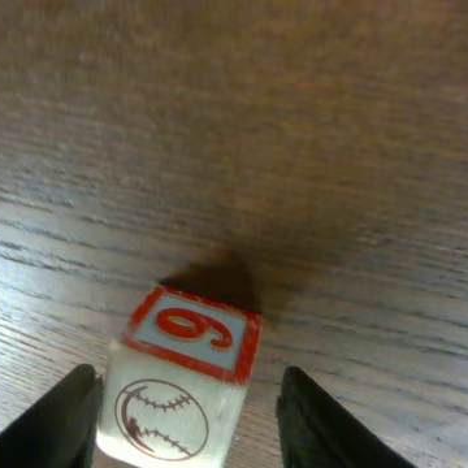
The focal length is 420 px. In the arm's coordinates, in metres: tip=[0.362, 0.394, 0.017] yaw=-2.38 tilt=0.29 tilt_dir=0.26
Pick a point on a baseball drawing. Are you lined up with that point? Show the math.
Baseball drawing: at (159, 414)
Where the gripper would land: (185, 387)
Error right in the image: about -0.003 m
Error up in the image: about 0.000 m
Image right, in the arm's axes = (cos(yaw), sin(yaw)) = (cos(-2.38), sin(-2.38)) = (-0.724, -0.690)
Image up, in the arm's axes = (-sin(yaw), cos(yaw)) = (0.690, -0.724)
Move = error right * image right + error up * image up = -0.003 * (-0.724, -0.690) + 0.000 * (0.690, -0.724) = (0.002, 0.002) m
Target = tip + move = (0.362, 0.394) + (0.002, 0.002) = (0.364, 0.396) m
Length of the move = sqrt(0.002^2 + 0.002^2) = 0.003 m
Lined up (within 0.02 m)? 0.003 < 0.02, so yes
